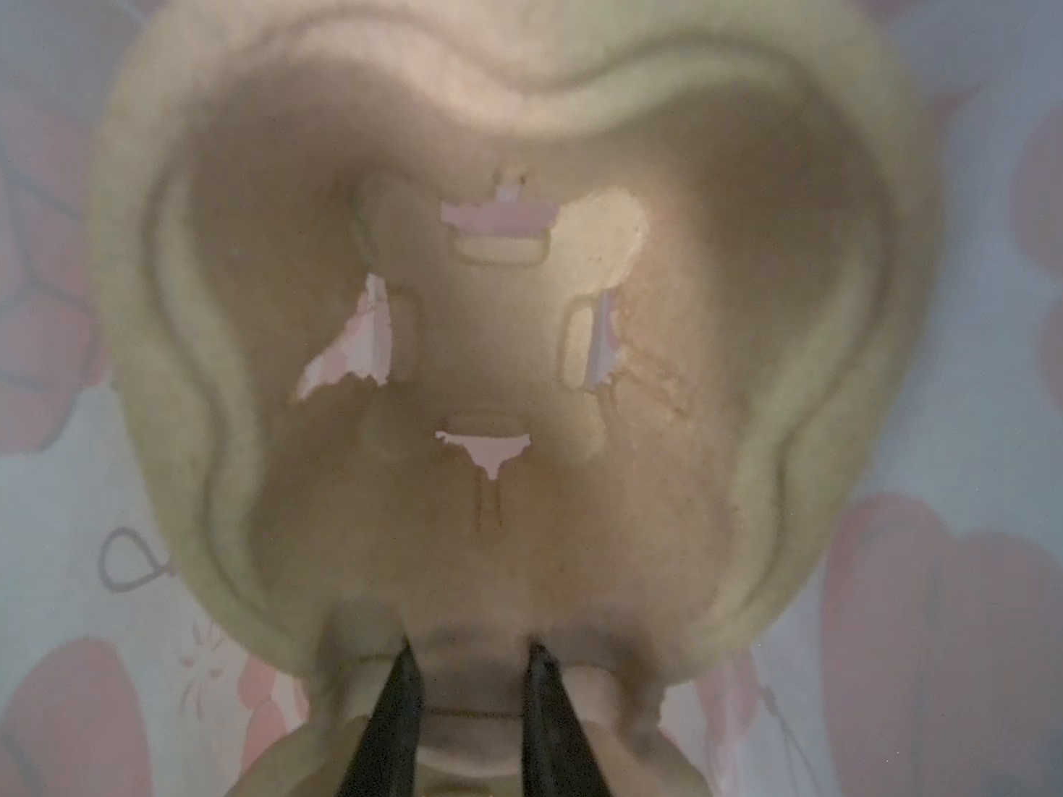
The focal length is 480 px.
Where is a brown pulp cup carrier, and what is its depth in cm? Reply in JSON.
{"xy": [697, 119], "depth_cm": 5.9}
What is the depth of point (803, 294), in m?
0.06
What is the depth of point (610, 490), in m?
0.10
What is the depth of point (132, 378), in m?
0.07
